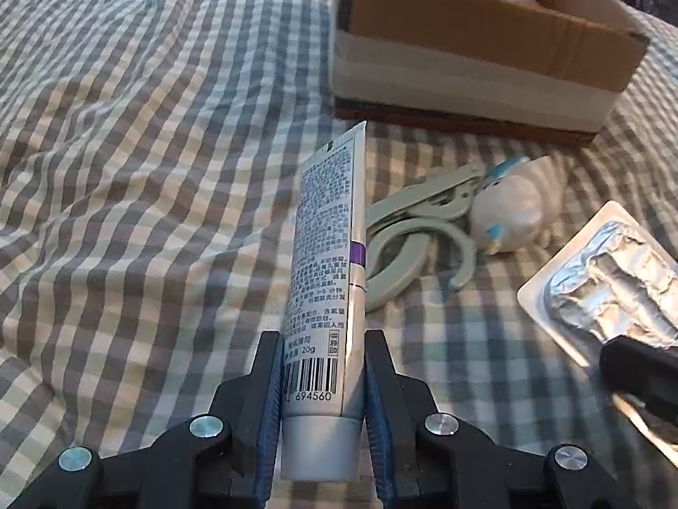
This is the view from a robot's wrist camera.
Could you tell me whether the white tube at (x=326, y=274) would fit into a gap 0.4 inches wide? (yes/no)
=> no
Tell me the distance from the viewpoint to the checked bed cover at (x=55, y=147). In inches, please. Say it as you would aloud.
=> ten inches
